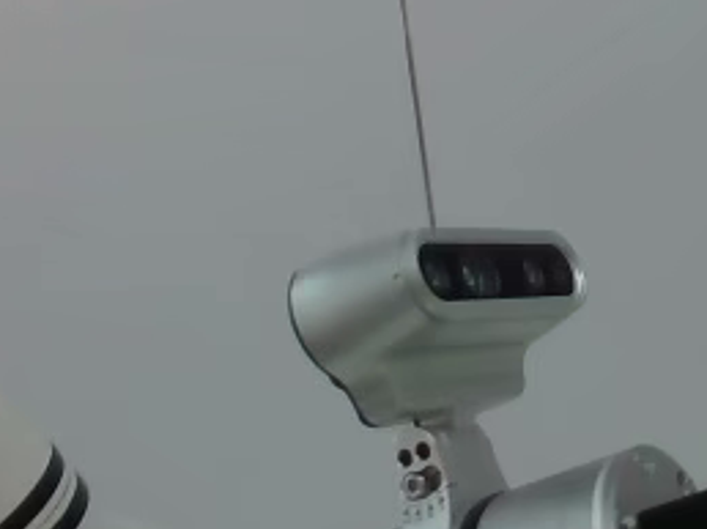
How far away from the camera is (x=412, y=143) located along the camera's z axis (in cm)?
79.8

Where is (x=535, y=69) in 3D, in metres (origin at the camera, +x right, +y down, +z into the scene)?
(0.088, -0.095, 0.803)

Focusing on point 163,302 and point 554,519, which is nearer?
point 554,519

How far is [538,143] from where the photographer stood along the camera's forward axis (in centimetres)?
80.2

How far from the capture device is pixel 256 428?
0.789 meters

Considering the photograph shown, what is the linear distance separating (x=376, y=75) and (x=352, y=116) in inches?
0.91

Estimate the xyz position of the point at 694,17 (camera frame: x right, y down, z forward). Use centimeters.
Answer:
(16.8, -12.2, 80.9)

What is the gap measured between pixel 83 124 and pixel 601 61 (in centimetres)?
24.9

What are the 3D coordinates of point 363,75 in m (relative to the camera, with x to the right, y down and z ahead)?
(0.005, -0.091, 0.799)

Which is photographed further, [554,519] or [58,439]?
[58,439]

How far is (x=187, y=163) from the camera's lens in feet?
2.601

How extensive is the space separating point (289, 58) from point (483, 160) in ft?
0.342

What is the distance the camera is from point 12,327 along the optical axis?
786mm

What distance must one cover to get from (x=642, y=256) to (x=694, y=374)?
0.209 feet

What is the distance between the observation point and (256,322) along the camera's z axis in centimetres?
79.1

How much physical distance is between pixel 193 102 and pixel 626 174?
0.691 ft

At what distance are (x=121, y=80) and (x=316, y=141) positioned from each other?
94mm

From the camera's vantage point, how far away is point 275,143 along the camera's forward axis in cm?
79.5

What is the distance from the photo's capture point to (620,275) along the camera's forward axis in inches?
31.57

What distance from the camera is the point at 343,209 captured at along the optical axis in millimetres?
795
